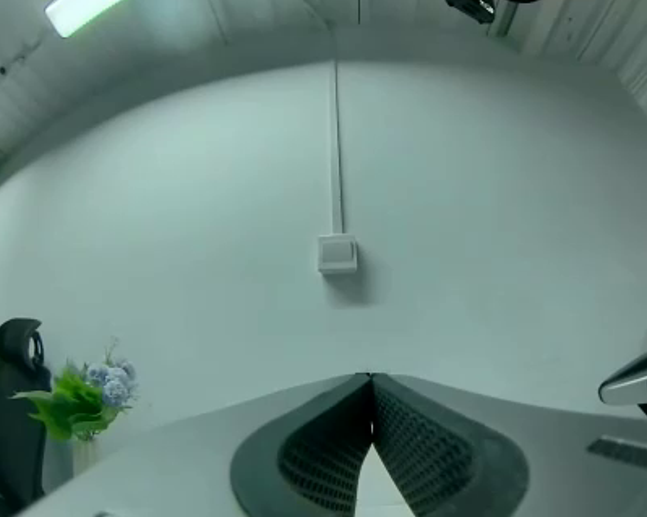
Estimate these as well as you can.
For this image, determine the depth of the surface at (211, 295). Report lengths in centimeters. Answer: 58.8cm.
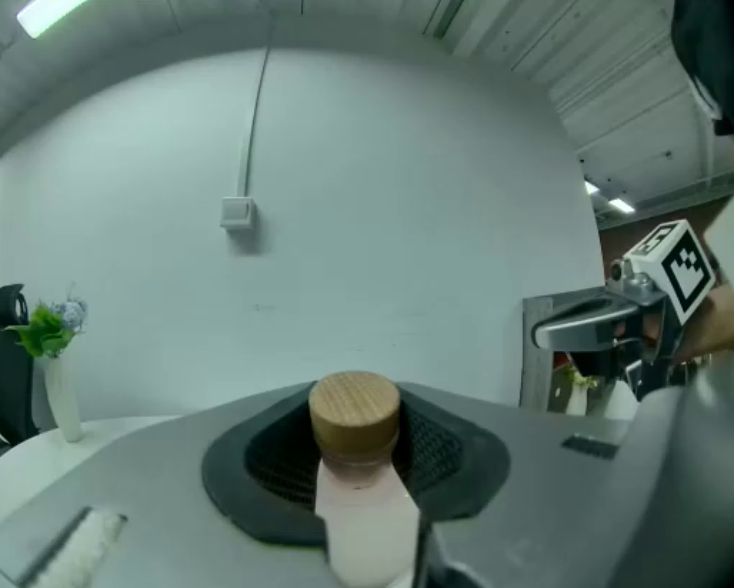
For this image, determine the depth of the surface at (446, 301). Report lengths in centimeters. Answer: 67.4cm.
